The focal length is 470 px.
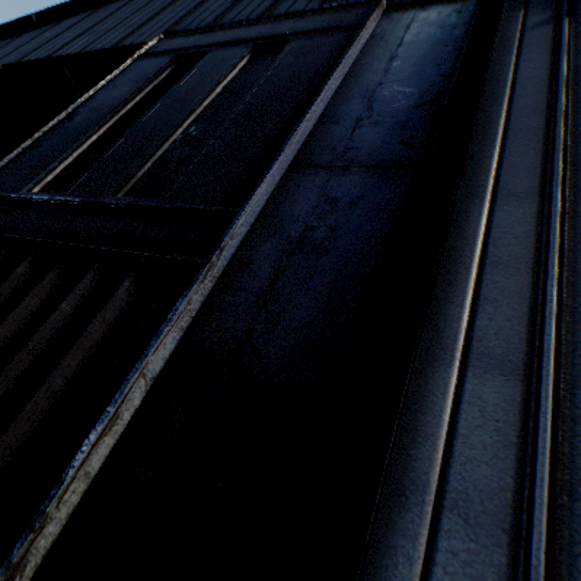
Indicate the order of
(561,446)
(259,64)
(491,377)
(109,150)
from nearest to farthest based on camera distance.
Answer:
1. (561,446)
2. (491,377)
3. (109,150)
4. (259,64)

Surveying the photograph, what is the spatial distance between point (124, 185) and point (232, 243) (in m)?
2.01

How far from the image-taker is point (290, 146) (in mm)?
5041

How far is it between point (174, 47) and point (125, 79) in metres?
1.30

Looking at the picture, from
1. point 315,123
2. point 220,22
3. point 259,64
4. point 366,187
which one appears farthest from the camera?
point 220,22

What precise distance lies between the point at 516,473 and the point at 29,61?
1346 cm

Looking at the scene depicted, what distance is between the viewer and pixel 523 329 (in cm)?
318

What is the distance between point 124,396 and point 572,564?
2610mm

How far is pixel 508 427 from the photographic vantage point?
110 inches

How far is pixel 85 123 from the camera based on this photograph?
22.8 ft

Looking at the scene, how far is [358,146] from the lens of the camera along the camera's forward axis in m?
5.02

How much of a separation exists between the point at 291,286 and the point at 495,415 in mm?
1692

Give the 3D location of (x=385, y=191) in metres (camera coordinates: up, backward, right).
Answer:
(0.94, -4.40, 0.87)

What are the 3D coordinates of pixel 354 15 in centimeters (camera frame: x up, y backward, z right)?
(444, -739, 102)

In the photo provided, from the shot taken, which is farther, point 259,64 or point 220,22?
point 220,22

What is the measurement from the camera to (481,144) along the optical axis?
15.1 feet

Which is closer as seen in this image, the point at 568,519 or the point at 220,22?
the point at 568,519

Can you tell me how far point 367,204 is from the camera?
4.32 metres

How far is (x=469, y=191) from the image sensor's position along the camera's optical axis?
13.7ft

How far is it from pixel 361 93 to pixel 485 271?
3286mm

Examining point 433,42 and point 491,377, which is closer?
point 491,377

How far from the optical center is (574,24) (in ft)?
19.2

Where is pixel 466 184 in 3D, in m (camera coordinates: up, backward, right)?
(0.96, -4.26, 1.54)
